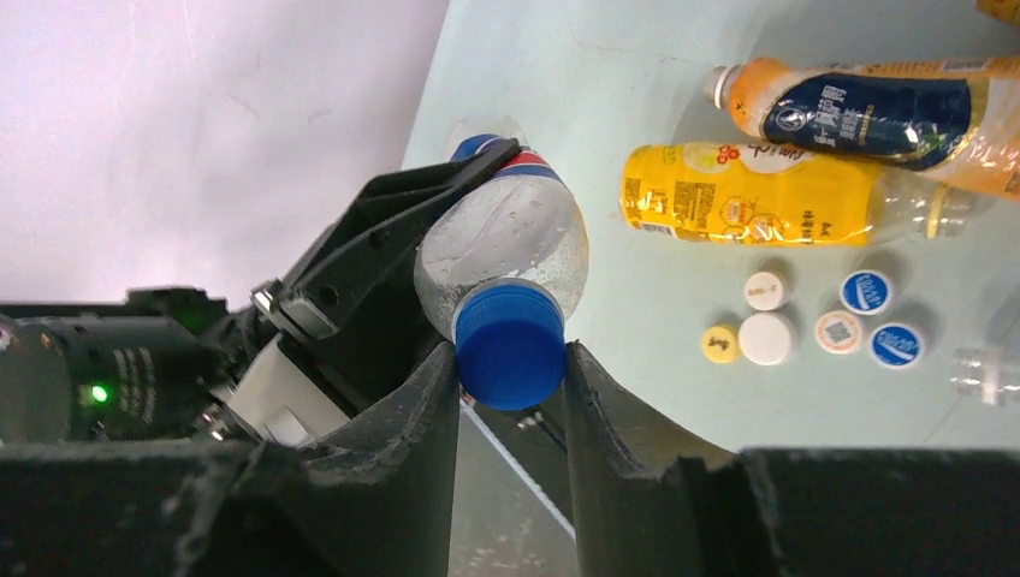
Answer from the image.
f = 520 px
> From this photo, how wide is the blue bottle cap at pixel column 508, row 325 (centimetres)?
roughly 2.7 centimetres
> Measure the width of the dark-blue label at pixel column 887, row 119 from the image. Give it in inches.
Something like 1.7 inches.
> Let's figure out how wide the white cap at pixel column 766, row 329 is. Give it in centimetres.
Somewhere near 3.8 centimetres.
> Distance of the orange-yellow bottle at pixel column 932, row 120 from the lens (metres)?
0.275 metres or so.
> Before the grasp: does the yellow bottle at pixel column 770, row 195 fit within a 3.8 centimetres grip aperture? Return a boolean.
False
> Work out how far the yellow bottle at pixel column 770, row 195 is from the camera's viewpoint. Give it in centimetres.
Looks like 34.5 centimetres.
